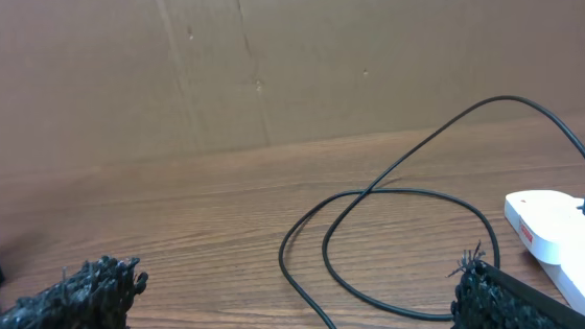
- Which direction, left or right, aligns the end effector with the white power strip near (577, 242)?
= right
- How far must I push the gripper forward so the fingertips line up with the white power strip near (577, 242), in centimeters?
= 13.6
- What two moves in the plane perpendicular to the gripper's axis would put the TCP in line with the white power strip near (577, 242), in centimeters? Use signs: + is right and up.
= (21.3, -10.0)
